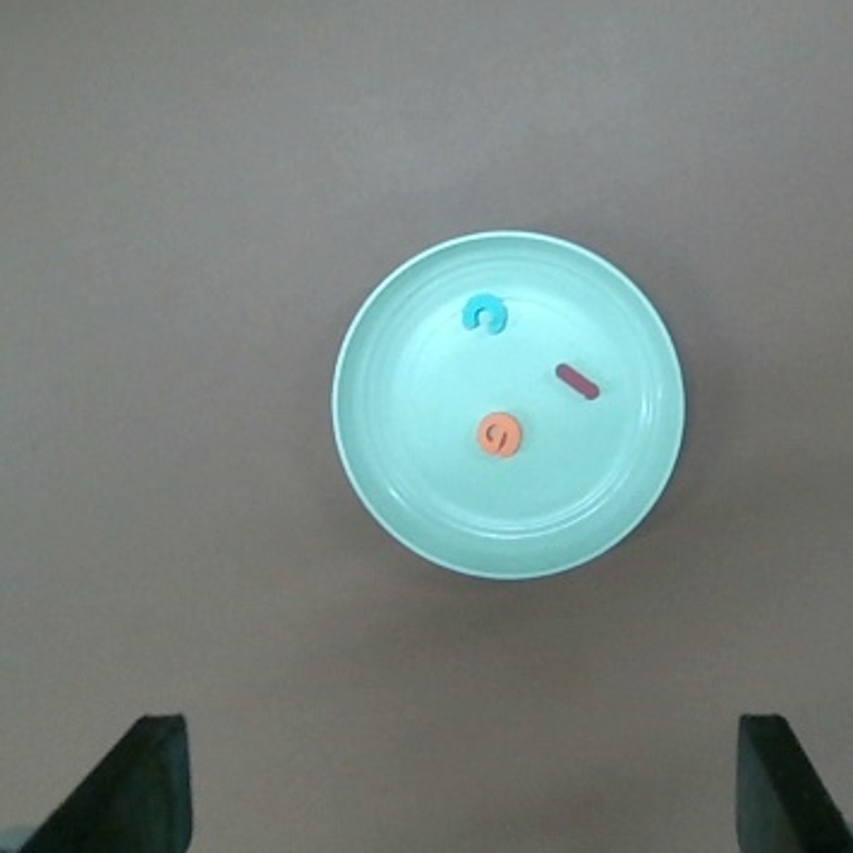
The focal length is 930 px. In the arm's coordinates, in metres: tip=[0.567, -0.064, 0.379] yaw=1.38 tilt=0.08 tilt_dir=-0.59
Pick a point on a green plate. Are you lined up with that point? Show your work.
Green plate: pixel (398, 482)
Where the gripper would land: (526, 388)
Gap right in the image ~ -0.074 m
Gap up in the image ~ -0.052 m
Image right, in the arm's axes = (cos(yaw), sin(yaw)) = (cos(1.38), sin(1.38)) = (0.190, 0.982)
Image up, in the arm's axes = (-sin(yaw), cos(yaw)) = (-0.982, 0.190)
Move = gap right * image right + gap up * image up = -0.074 * (0.190, 0.982) + (-0.052) * (-0.982, 0.190) = (0.037, -0.083) m
Goal = tip + move = (0.567, -0.064) + (0.037, -0.083) = (0.604, -0.147) m
Length of the move = sqrt(0.037**2 + (-0.083)**2) = 0.091 m
Lined up (within 0.02 m)? 0.091 >= 0.02, so no
